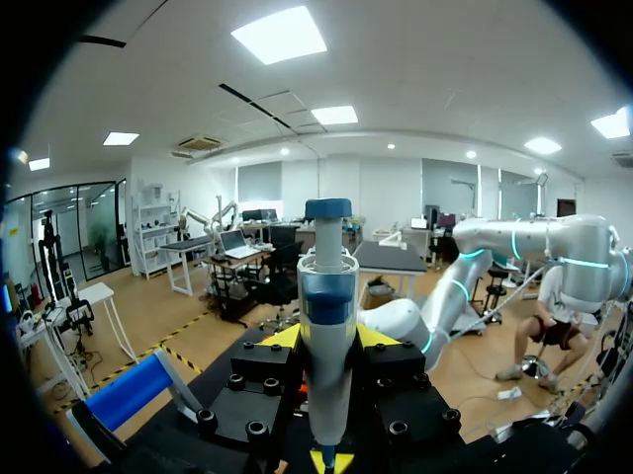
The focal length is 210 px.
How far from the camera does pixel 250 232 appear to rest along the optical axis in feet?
17.364

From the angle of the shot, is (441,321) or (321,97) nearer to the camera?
(441,321)

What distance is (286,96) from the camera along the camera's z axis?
2.011 meters

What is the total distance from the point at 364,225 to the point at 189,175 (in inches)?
186.23

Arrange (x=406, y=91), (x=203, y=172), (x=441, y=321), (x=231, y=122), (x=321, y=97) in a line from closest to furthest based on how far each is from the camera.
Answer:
1. (x=441, y=321)
2. (x=406, y=91)
3. (x=321, y=97)
4. (x=231, y=122)
5. (x=203, y=172)

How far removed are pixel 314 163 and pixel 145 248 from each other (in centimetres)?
453.9

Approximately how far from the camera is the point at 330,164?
5.006 metres

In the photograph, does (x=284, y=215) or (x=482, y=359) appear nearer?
(x=482, y=359)

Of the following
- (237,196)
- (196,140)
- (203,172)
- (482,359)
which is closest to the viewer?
(482,359)

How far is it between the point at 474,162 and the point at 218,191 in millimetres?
7063

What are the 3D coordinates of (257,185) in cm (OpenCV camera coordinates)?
(-201.2, -180.9, 571.2)

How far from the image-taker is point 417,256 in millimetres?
2092

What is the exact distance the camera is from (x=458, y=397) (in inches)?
39.93

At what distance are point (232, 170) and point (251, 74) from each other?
5.074 meters

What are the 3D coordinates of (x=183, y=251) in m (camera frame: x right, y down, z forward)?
(-2.043, 0.060, 2.498)

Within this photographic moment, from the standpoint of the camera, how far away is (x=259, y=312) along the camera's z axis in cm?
239.9

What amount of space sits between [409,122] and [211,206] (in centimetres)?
528.0

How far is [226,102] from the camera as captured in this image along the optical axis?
1896 millimetres

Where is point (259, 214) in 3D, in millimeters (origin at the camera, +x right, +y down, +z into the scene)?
(-1918, -926, 5756)

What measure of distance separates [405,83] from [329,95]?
0.903 meters

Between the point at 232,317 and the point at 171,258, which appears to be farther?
the point at 171,258

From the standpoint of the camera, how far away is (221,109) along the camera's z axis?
2.049 metres

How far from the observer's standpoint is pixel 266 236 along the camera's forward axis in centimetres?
531.6
